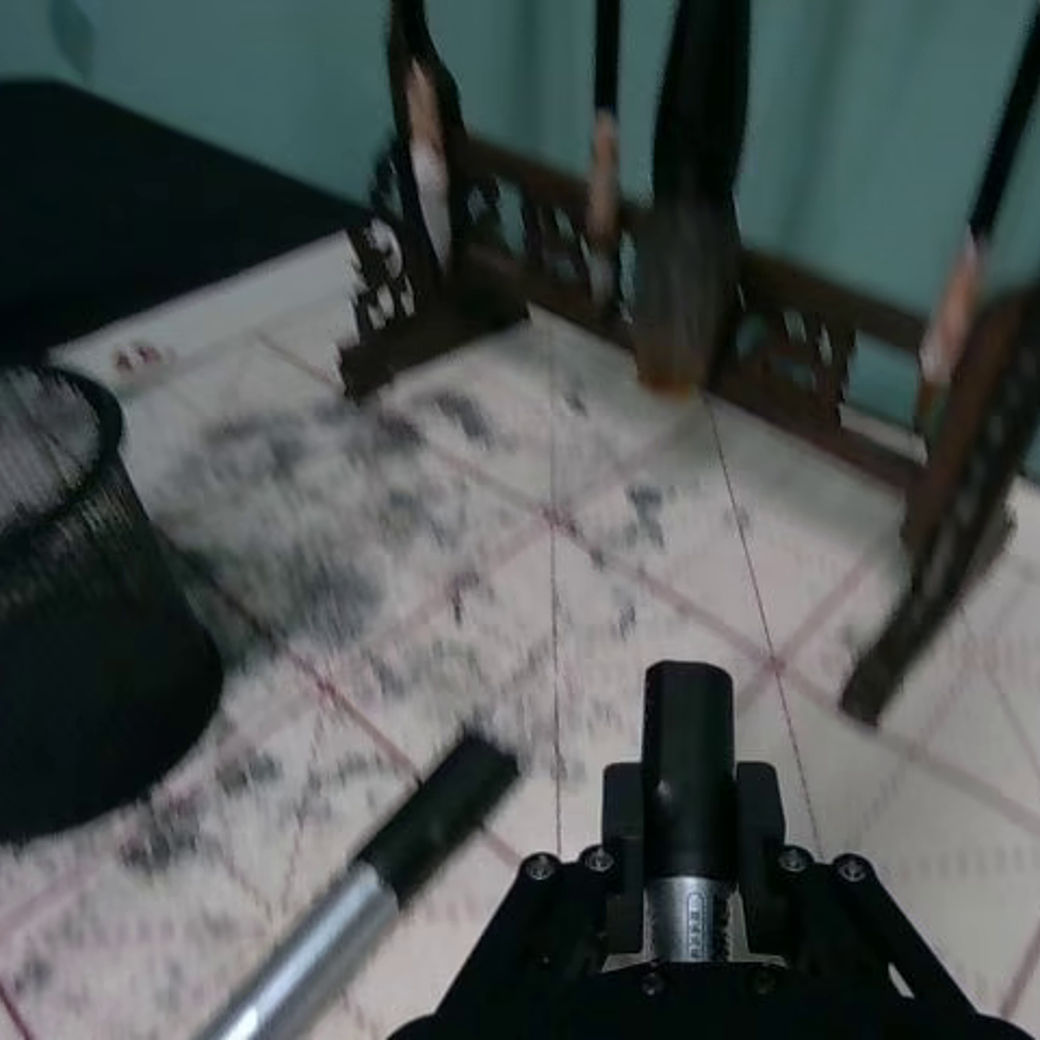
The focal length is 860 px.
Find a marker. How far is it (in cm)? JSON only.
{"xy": [375, 902], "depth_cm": 20.3}
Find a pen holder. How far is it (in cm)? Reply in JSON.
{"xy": [48, 629], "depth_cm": 18.9}
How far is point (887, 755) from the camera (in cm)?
25.2
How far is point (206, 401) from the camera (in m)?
0.36
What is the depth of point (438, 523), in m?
0.31
